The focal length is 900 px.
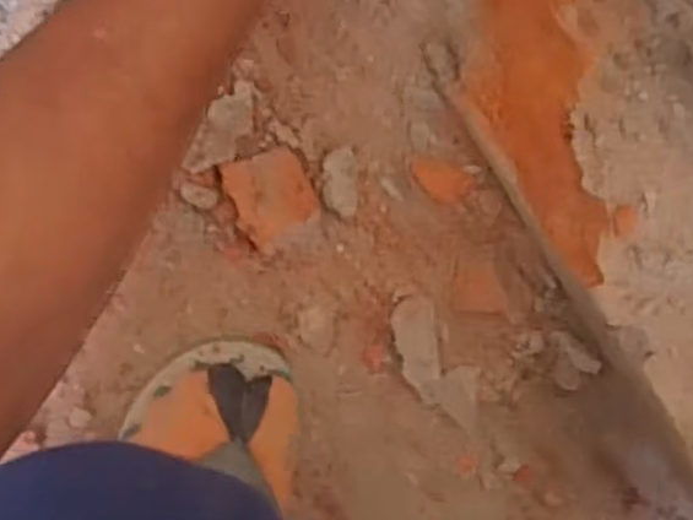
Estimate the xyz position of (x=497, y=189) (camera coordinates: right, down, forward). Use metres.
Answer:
(0.091, -0.042, 0.541)

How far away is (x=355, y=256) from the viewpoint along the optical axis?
0.552m

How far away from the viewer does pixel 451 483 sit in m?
0.563

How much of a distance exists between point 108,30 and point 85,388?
293 millimetres

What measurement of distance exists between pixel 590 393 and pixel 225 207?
0.251m

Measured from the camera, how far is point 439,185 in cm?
54.4

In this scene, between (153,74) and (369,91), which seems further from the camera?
(369,91)

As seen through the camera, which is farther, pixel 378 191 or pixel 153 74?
pixel 378 191

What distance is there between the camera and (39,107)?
0.295 meters

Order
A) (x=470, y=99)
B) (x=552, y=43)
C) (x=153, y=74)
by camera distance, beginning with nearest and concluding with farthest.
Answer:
(x=153, y=74) < (x=552, y=43) < (x=470, y=99)

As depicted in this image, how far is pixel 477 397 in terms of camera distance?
558mm

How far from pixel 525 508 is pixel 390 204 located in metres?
0.208

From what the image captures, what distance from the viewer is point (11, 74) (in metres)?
0.303

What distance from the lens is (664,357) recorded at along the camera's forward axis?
1.517 feet

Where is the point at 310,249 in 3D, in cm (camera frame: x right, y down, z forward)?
(-2.1, -0.6, 54.6)

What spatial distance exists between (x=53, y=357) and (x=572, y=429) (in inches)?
13.80

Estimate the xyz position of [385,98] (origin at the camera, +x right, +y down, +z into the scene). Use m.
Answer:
(0.024, -0.097, 0.545)

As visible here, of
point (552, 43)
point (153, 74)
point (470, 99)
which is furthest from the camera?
point (470, 99)

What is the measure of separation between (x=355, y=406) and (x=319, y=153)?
156 millimetres

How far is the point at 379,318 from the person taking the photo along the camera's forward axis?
21.83 inches

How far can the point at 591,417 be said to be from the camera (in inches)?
21.90

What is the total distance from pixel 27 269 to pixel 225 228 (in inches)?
10.31

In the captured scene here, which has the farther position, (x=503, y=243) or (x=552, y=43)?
(x=503, y=243)
